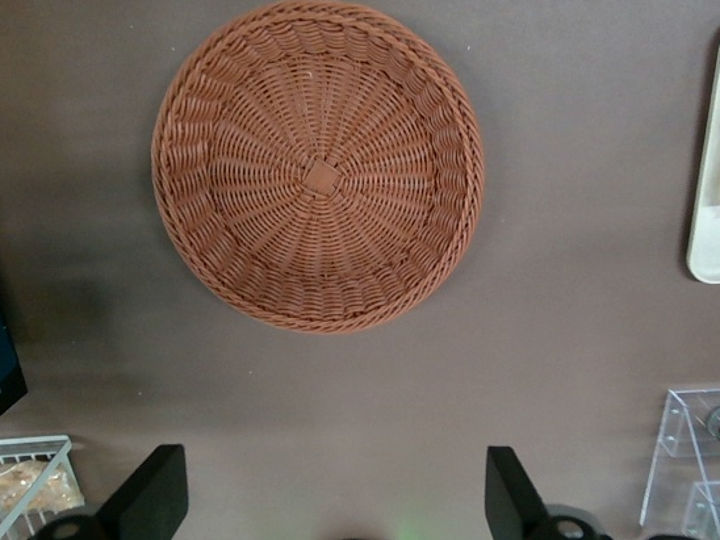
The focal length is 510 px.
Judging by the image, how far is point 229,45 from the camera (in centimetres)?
42.7

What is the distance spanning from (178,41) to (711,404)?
27.69 inches

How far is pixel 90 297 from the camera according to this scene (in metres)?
0.555

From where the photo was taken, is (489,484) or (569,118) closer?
(489,484)

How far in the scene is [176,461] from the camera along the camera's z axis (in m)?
0.142

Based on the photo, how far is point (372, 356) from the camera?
577 millimetres

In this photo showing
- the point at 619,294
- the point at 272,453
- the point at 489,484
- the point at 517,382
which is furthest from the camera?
the point at 272,453

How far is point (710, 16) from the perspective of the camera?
0.452 meters

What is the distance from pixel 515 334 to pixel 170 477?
0.484m

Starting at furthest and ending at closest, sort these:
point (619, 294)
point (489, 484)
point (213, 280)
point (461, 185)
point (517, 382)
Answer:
1. point (517, 382)
2. point (619, 294)
3. point (213, 280)
4. point (461, 185)
5. point (489, 484)

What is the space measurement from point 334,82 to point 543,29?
194 mm

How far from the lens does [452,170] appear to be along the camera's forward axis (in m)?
0.467

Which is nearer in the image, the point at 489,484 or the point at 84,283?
the point at 489,484

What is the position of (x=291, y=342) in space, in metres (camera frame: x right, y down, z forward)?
(-0.077, 0.081, 0.571)

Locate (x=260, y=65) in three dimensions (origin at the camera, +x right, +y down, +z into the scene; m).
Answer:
(-0.088, -0.182, 0.462)

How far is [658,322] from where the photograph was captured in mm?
558

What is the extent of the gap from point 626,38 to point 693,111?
98 mm

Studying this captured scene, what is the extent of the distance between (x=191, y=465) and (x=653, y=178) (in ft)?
2.039

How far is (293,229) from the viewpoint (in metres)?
0.515

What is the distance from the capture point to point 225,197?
0.507 meters

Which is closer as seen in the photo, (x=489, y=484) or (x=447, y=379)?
(x=489, y=484)

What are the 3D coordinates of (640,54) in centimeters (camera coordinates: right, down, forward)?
(25.7, -19.8, 46.4)

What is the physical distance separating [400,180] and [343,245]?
8.6 centimetres
